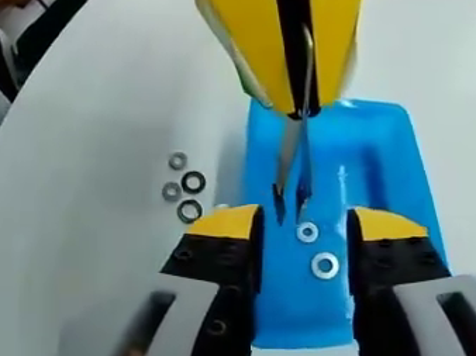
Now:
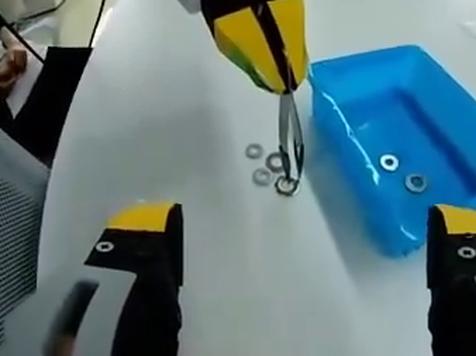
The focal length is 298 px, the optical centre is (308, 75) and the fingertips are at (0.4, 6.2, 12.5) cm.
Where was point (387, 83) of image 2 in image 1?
[358, 138]
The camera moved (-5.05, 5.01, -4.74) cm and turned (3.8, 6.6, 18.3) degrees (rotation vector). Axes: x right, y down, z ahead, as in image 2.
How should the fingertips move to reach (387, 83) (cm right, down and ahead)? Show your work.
Match in image 1: (358, 138)
Lens distortion: small
With the camera's turn undone = (358, 138) rotated by (-3.8, -6.6, -18.3) degrees = (345, 144)
Shift in y = 144 - 83 = 61 px
Pixels from centre = 144 - 75 = 69 px
Depth = (focal length × move down - pixels from centre × move ahead) / shift = (298 × 5.01 - 69 × (-4.74)) / 61 = (1492.98 - (-327.06)) / 61 = 1820.04 / 61 = 29.8 cm
Right of the camera ≈ 8.1 cm
Down from the camera ≈ 0.8 cm
Offset = (right, down, depth) - fingertips = (8.1, 0.8, 29.8) - (0.4, 6.2, 12.5) = (7.7, -5.4, 17.3) cm
Would the fingertips close on that exact spot? no
